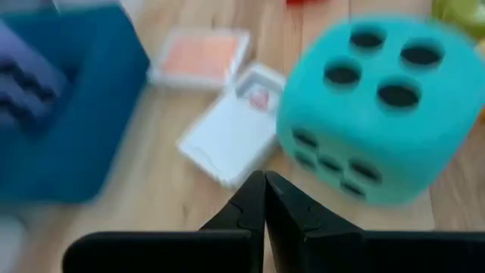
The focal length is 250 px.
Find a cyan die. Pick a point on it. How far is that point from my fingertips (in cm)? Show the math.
Where the fingertips would meet: pixel (266, 181), depth: about 11.0 cm
Cyan die: pixel (383, 98), depth: about 10.8 cm
Ahead = object depth - fingertip depth = 10.8 - 11.0 = -0.2 cm
Right of the fingertips: about 5.2 cm
Down from the fingertips: about -3.7 cm
Total distance = sqrt(ahead^2 + right^2 + down^2) = sqrt((-0.2)^2 + 5.2^2 + (-3.7)^2) = 6.4 cm
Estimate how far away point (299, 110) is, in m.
0.12
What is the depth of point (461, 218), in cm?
14.6
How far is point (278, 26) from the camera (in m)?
0.26
